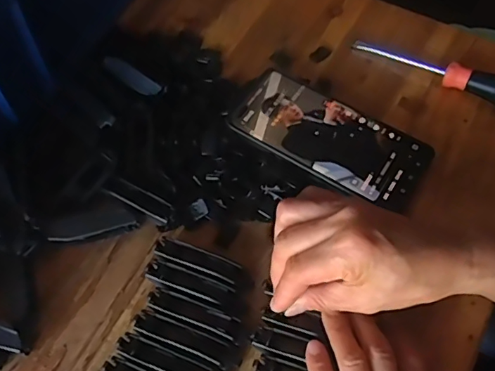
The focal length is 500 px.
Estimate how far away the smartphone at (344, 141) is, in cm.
41.3
